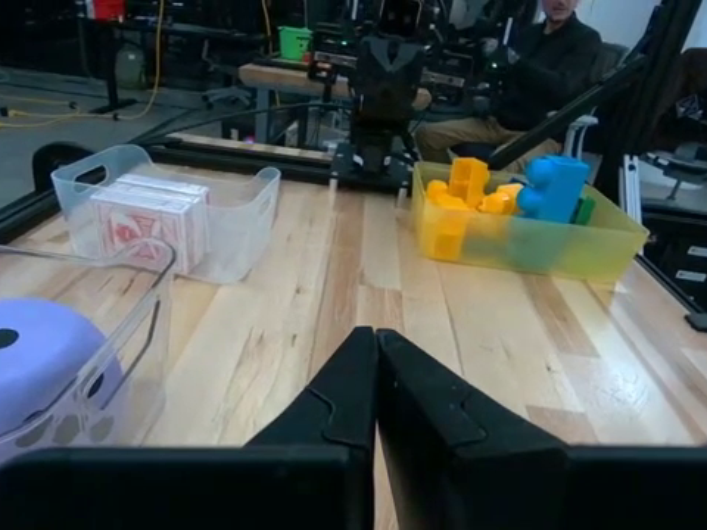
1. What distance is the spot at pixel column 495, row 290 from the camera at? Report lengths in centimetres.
Approx. 51.6 centimetres.
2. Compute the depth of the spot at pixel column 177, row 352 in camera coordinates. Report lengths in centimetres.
Approx. 36.1 centimetres.
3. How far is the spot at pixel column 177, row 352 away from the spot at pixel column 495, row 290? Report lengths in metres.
Approx. 0.329 metres.
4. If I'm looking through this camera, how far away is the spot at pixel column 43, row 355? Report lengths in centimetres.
Approx. 21.9 centimetres.
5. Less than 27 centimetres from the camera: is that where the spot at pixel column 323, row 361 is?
No.
